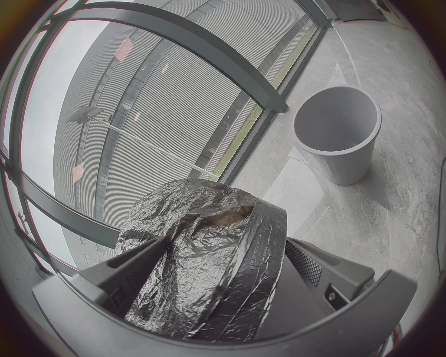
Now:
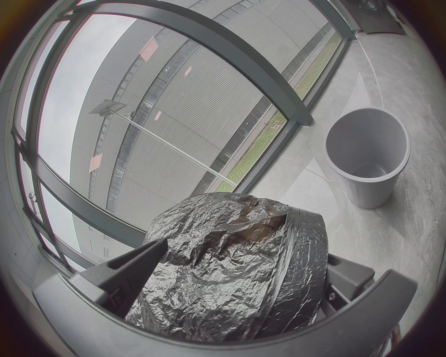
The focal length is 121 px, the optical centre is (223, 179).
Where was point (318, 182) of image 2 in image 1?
[295, 165]
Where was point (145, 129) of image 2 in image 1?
[125, 132]
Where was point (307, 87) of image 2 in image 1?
[282, 76]
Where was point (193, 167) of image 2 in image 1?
[178, 166]
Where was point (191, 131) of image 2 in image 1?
[169, 129]
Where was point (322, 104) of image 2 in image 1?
[297, 91]
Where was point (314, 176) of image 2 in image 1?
[292, 160]
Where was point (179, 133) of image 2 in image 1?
[158, 132]
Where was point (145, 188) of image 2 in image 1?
[131, 191]
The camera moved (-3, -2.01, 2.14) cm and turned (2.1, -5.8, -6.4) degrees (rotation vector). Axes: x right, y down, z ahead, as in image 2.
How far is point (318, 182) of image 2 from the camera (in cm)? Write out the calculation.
Match in image 1: (295, 165)
Lens distortion: too large to triangulate
Depth by eye ≈ 45.7 cm
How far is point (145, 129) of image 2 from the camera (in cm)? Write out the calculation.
Match in image 1: (125, 132)
Lens distortion: too large to triangulate
Depth by eye ≈ 60.6 cm
